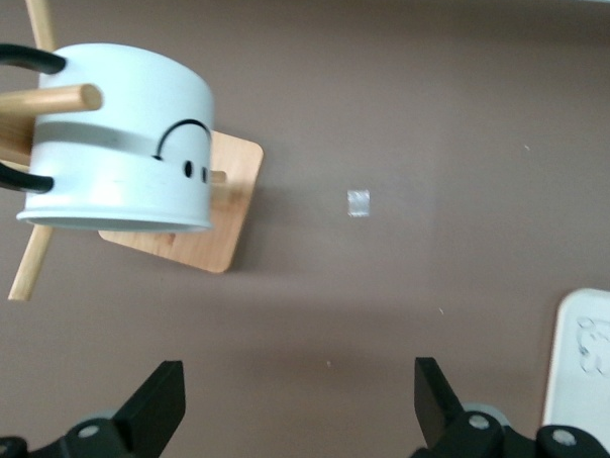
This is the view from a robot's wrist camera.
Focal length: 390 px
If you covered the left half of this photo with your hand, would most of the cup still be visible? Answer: No
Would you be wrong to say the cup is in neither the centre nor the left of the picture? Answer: Yes
